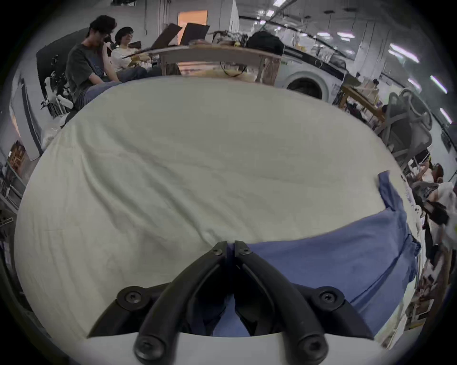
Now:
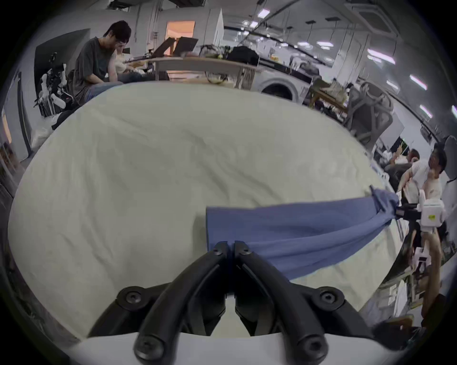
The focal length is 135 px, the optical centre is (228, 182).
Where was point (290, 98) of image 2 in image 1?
[320, 97]
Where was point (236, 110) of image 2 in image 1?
[262, 127]
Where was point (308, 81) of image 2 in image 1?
[340, 77]
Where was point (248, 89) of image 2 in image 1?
[271, 84]
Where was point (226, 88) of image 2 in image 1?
[245, 83]
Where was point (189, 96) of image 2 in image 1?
[192, 100]
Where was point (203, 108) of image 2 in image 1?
[210, 124]
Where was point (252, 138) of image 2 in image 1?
[288, 199]
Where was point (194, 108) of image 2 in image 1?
[195, 127]
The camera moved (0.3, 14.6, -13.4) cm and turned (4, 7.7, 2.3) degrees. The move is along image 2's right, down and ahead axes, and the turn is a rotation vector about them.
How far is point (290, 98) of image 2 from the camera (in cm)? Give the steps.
Match in image 1: (320, 97)
Lens distortion: too large to triangulate
Depth by eye ≈ 111.5 cm
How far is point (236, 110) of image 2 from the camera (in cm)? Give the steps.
Match in image 1: (262, 127)
Lens distortion: too large to triangulate
Depth by eye ≈ 43.2 cm
